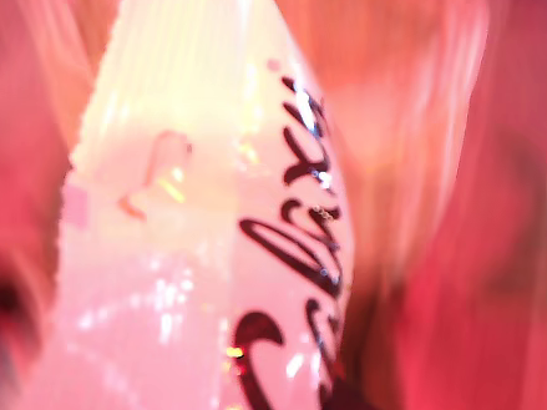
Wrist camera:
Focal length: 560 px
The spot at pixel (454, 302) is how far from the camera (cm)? Estimated at 30 cm.
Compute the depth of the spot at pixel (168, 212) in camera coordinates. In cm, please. I'd estimate 8 cm.
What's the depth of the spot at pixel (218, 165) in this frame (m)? It's roughly 0.09 m from the lens.
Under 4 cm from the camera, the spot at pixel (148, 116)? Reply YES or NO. NO
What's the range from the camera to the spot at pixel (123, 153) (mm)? The spot at pixel (123, 153) sits about 83 mm away.
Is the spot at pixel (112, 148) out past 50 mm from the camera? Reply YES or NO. YES
